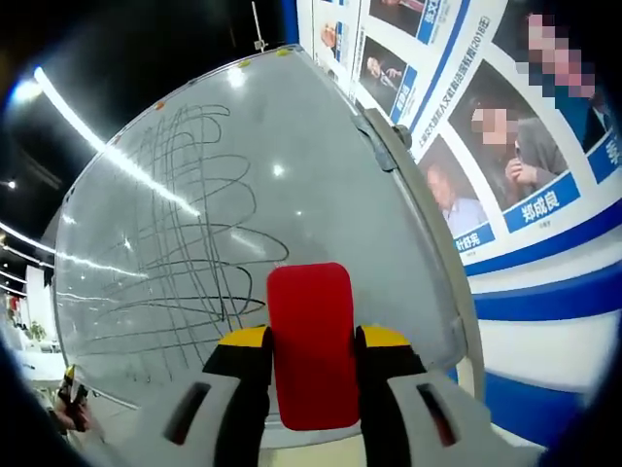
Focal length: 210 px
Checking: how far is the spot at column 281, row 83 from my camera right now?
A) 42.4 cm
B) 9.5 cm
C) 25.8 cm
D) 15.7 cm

C

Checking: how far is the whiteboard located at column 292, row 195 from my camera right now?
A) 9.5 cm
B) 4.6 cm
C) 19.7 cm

C

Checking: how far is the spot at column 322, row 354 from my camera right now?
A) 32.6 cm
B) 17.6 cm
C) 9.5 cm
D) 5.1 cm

C

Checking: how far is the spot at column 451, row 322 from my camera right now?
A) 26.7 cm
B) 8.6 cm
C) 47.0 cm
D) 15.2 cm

D

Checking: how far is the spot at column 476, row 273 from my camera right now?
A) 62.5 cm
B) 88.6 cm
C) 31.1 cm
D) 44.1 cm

C

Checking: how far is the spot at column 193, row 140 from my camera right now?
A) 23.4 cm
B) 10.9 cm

A

